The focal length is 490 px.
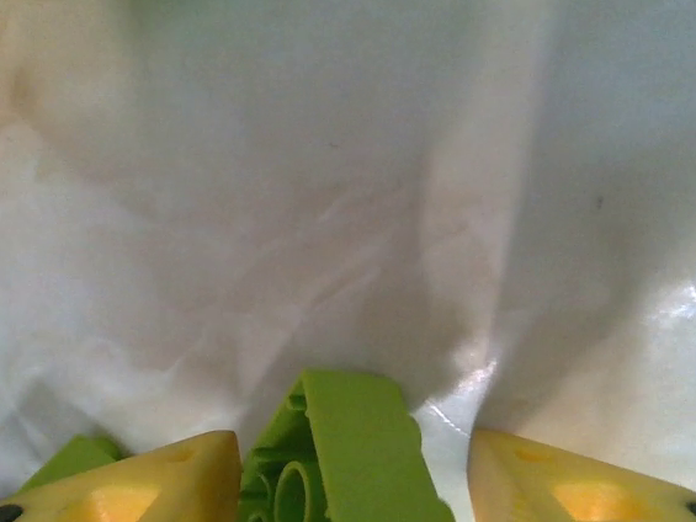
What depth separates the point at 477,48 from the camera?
6.4cm

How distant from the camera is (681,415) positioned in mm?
78

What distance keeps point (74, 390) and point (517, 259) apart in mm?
104

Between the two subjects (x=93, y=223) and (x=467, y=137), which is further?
(x=93, y=223)

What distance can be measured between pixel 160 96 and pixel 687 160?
7.7 centimetres

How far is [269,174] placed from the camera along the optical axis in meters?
0.078

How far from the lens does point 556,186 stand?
0.224 ft

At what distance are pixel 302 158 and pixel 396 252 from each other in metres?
0.021

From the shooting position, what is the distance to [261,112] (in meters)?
0.075

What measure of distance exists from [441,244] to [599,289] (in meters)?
0.025

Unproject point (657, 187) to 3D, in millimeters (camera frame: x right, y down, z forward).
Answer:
(42, -10, 65)

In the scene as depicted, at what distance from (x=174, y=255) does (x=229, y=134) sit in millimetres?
26

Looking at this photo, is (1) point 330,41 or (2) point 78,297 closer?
(1) point 330,41

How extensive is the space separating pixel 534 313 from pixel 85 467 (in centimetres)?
10.1

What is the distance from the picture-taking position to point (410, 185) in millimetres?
74

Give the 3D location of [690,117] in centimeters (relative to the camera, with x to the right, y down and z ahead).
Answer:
(4.4, -1.8, 6.1)

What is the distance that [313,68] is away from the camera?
0.070m

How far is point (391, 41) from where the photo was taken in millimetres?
66

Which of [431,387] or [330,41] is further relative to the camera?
[431,387]

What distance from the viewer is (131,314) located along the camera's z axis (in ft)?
0.324

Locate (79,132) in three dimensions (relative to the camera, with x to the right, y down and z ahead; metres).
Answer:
(-0.046, -0.022, 0.084)
